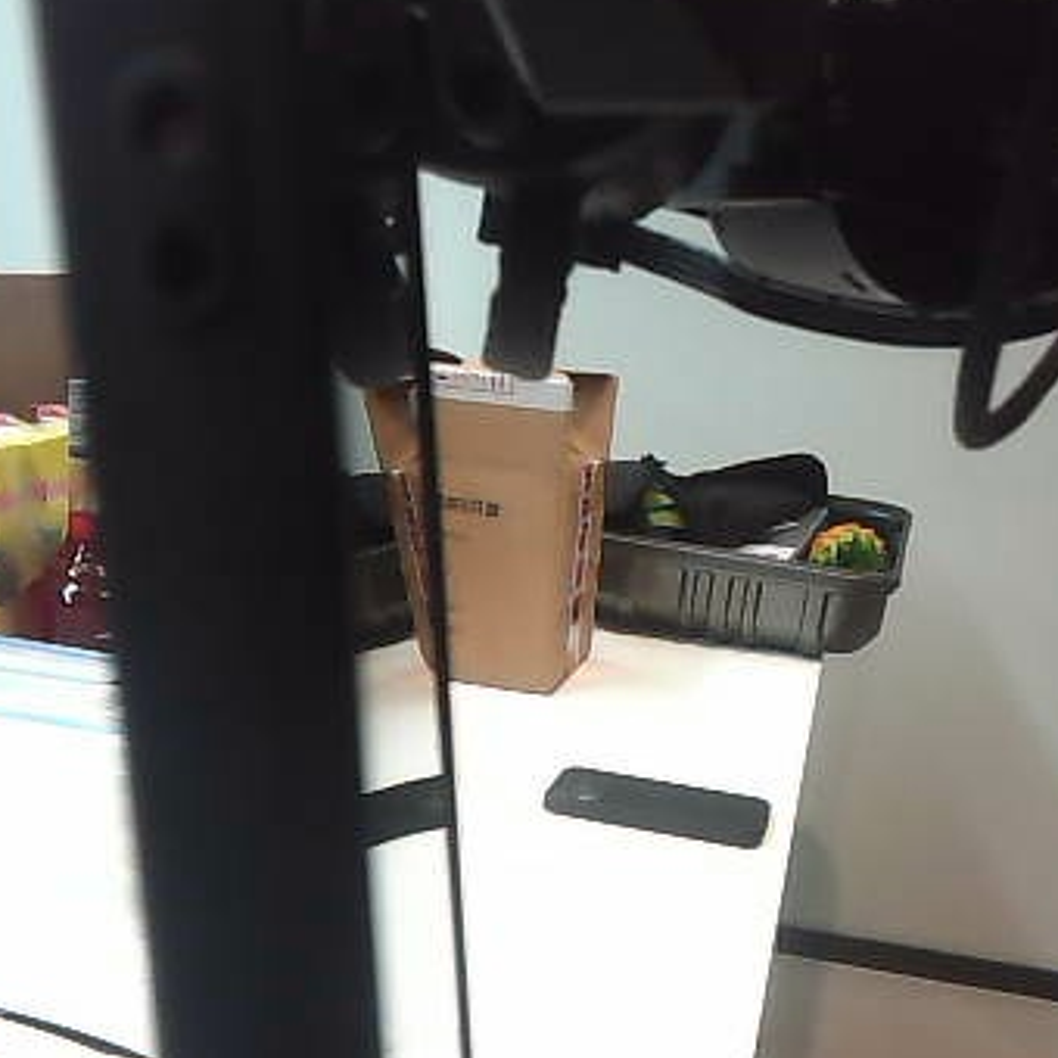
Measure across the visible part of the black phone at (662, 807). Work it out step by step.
Actual span ≈ 16.6 cm
Edge pixels: (550, 787), (768, 826)
Span in pixels = √((768 − 550)² + (826 − 787)²) = 221 px
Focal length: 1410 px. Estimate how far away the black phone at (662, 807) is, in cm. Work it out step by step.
Depth = focal length × actual span ÷ span in pixels = 1410 × 16.6 ÷ 221 = 105.9 cm
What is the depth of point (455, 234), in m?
2.154
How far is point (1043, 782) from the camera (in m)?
2.264
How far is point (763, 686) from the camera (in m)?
1.427
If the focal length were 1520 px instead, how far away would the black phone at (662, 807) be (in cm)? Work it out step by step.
Depth = focal length × actual span ÷ span in pixels = 1520 × 16.6 ÷ 221 = 114.2 cm
